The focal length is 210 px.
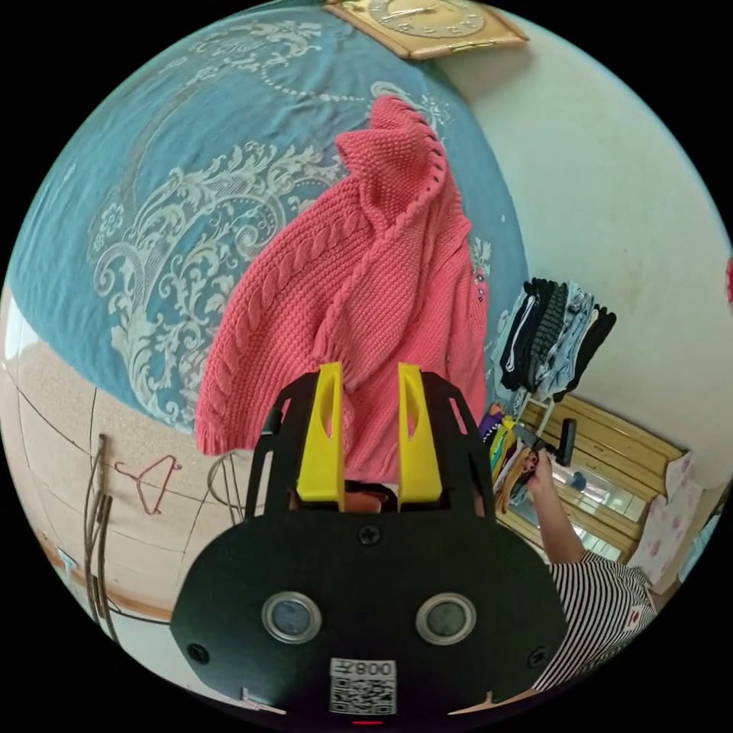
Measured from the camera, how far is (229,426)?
0.214 meters

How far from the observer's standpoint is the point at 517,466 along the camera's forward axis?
624 mm

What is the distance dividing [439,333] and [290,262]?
26.2 centimetres

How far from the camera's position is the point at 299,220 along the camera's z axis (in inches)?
7.51

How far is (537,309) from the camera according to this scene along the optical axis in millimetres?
571

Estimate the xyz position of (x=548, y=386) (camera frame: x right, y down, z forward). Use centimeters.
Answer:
(55.8, 4.2, 53.5)

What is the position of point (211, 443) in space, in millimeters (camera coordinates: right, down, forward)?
(-184, 81, 202)

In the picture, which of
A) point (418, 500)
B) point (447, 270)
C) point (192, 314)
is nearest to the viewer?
point (418, 500)

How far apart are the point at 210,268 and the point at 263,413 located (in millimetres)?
172

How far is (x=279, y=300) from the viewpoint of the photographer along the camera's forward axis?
21.2cm

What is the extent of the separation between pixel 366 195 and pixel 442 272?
0.605 ft

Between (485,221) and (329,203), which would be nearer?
(329,203)

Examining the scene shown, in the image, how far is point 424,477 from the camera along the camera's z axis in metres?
0.067

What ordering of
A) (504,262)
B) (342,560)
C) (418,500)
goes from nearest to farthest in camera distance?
(342,560) → (418,500) → (504,262)

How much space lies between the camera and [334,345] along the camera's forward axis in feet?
0.834

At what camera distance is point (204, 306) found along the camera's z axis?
0.572 ft

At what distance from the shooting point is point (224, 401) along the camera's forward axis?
0.202m

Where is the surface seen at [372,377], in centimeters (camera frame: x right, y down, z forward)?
(0.3, 0.6, 33.3)

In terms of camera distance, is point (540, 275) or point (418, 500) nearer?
point (418, 500)

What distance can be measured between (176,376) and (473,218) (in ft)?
1.893

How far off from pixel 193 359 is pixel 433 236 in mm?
355

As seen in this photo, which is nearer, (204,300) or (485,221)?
(204,300)

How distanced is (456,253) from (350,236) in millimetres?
196
